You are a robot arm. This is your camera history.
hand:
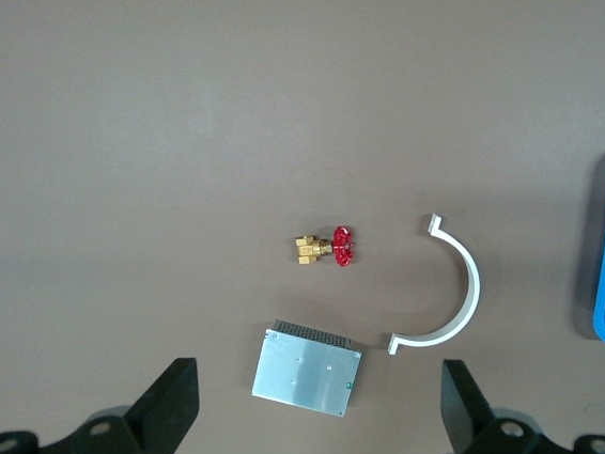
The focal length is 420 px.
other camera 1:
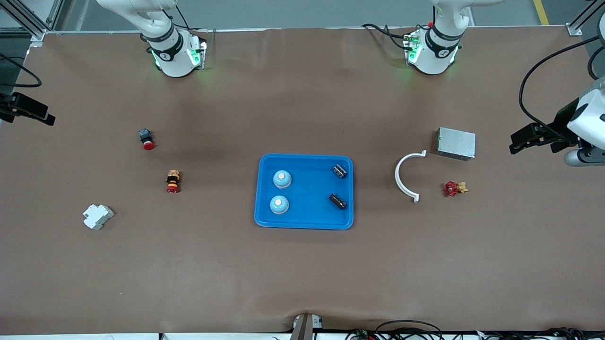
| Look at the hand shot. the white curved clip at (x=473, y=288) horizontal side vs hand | Right. |
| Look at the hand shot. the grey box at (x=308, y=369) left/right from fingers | 4.0 centimeters to the left. |
